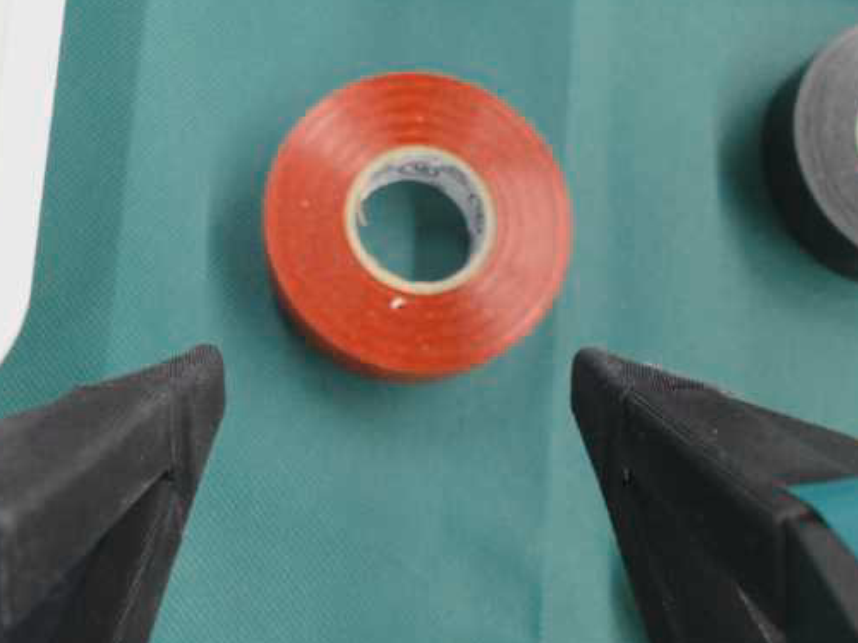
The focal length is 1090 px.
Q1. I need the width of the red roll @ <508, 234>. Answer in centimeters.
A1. 7.4 cm.

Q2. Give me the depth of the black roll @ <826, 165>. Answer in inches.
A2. 11.0 in.

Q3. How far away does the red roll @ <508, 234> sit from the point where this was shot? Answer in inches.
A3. 10.4 in.

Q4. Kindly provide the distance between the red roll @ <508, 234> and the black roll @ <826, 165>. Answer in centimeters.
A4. 8.7 cm.

